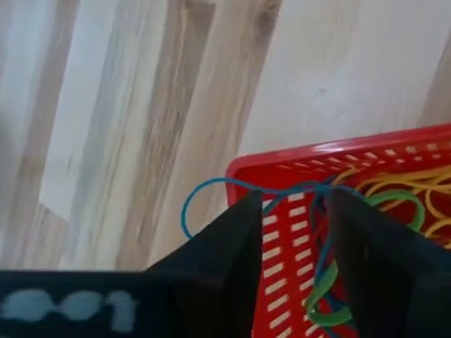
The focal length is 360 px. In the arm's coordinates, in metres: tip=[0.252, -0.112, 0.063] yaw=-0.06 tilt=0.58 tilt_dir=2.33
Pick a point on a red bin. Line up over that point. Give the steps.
Red bin: at (439, 217)
Where the gripper would land: (352, 187)
Error right in the picture ≈ 0.040 m
Error up in the picture ≈ -0.010 m
Picture right, in the arm's axes = (cos(yaw), sin(yaw)) = (cos(-0.06), sin(-0.06)) = (0.998, -0.060)
Picture up, in the arm's axes = (-sin(yaw), cos(yaw)) = (0.060, 0.998)
Move = error right × picture right + error up × picture up = 0.040 × (0.998, -0.060) + (-0.010) × (0.060, 0.998) = (0.039, -0.012) m
Goal = tip + move = (0.252, -0.112) + (0.039, -0.012) = (0.291, -0.124) m
Distance to move = √(0.039² + (-0.012)²) = 0.041 m
Lined up before the move (within 0.02 m)? 0.041 ≥ 0.02, so no
